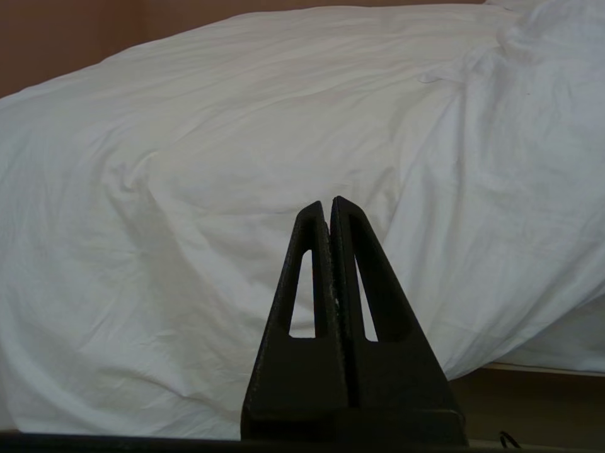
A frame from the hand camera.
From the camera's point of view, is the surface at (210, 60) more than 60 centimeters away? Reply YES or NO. YES
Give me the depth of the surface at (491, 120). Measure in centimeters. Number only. 45.9
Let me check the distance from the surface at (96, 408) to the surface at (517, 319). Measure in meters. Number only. 0.471
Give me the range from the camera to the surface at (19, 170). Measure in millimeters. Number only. 509
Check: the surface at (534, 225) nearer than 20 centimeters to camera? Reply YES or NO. NO
